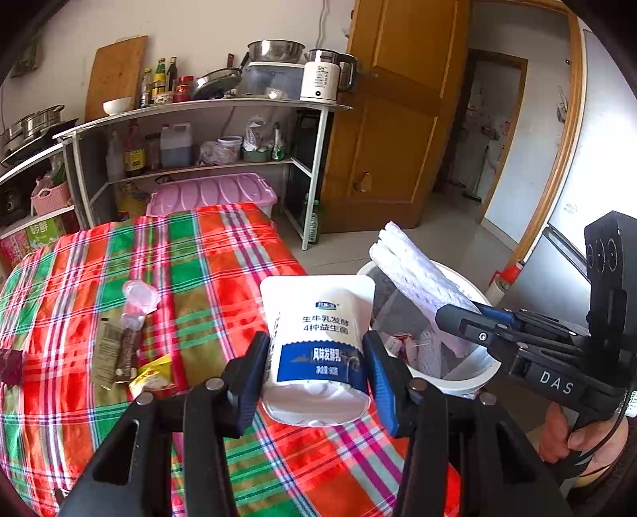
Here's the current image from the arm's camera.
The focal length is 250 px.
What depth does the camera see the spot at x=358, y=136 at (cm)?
Around 105.7 cm.
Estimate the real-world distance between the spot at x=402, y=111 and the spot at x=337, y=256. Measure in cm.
Best guess: 86.0 cm.
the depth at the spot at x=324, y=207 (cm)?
126.6 cm or so.
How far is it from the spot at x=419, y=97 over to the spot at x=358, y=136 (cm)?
The distance is about 44.9 cm.
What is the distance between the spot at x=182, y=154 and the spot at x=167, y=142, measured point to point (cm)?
Around 9.9 cm, point to point.
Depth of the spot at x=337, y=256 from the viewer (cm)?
Maybe 124.1 cm.
